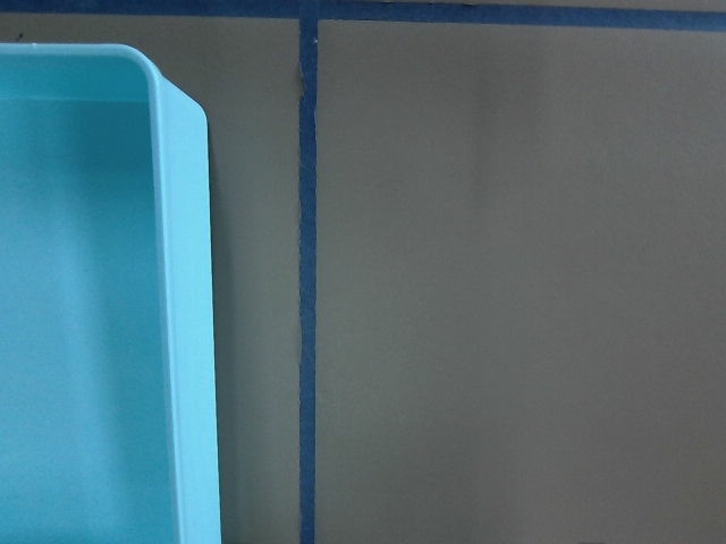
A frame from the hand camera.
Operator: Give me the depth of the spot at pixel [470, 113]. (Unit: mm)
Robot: About 308 millimetres.
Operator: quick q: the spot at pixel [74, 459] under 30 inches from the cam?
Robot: Yep.
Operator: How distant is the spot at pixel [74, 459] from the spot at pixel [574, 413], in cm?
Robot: About 33.0 centimetres.
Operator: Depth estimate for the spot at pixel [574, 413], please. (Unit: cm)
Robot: About 34.7 centimetres.
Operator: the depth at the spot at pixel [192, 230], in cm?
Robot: About 26.4 centimetres.
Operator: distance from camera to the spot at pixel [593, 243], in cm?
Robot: About 32.5 centimetres.
